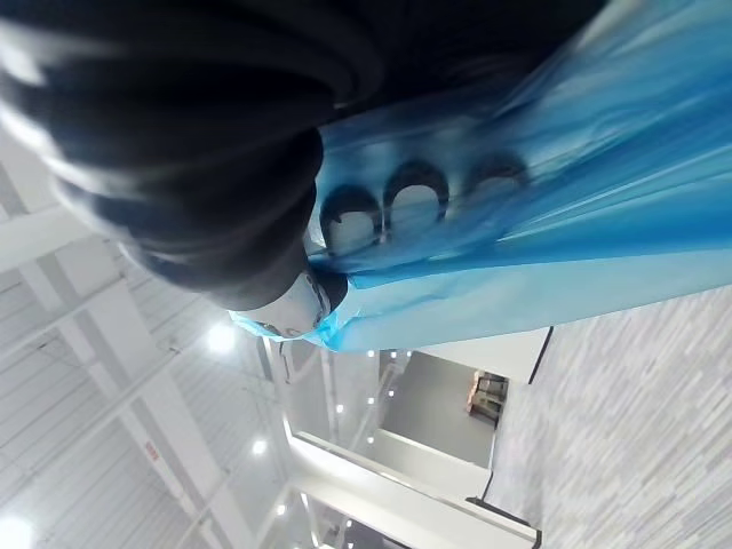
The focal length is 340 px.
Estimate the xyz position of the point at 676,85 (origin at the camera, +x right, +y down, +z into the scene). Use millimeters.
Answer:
(87, -54, 92)

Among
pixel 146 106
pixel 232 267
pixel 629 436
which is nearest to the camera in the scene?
pixel 146 106

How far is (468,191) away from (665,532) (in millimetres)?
1911

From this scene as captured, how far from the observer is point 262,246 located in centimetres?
6.3

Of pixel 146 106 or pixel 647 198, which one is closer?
pixel 146 106

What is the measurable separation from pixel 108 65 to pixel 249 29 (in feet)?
0.05

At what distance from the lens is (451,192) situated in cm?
10.5

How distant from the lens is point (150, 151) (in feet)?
0.14

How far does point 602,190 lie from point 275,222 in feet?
0.34

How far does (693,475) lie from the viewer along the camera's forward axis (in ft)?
3.98

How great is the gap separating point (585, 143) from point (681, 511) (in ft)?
5.97

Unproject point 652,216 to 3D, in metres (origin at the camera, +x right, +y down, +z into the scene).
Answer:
(0.100, -0.023, 0.116)

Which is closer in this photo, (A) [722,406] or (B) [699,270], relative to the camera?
(B) [699,270]

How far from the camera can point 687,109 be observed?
9.6 centimetres

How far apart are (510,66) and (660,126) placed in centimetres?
5.0

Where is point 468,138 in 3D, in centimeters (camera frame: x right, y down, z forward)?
(3.2, -4.1, 9.8)

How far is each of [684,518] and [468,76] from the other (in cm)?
182.8

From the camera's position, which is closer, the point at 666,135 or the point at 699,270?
the point at 666,135

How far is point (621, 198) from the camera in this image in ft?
0.36

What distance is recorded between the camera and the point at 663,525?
129.3 centimetres

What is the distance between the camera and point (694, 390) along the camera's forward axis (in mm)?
1336

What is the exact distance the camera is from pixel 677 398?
143.6 centimetres

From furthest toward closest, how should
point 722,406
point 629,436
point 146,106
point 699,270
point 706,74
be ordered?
point 629,436
point 722,406
point 699,270
point 706,74
point 146,106
